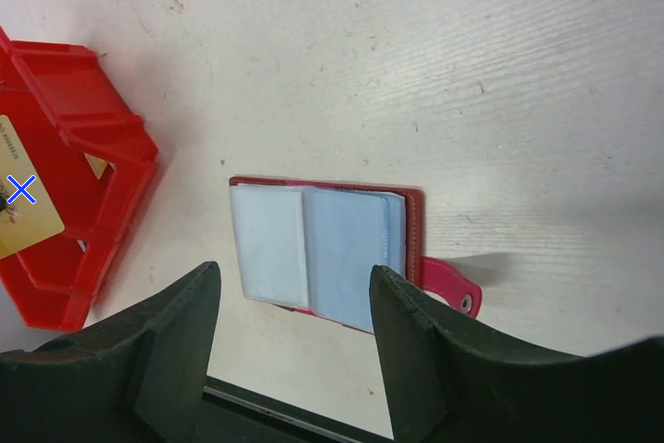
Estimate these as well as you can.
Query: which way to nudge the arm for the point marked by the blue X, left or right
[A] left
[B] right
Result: A
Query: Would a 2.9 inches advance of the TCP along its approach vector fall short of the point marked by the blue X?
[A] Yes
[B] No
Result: A
